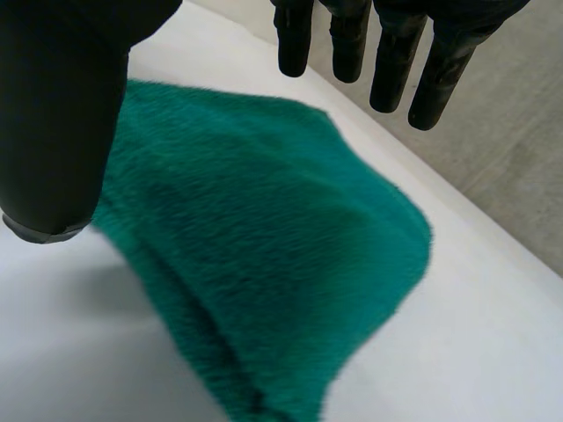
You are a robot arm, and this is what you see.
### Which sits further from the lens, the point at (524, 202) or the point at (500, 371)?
the point at (524, 202)

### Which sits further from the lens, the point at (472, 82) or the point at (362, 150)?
the point at (472, 82)

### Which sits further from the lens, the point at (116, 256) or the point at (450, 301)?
the point at (450, 301)

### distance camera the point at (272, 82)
51.8 cm

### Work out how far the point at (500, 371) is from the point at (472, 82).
55.4 cm

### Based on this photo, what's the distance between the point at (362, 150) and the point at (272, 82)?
17.2 cm

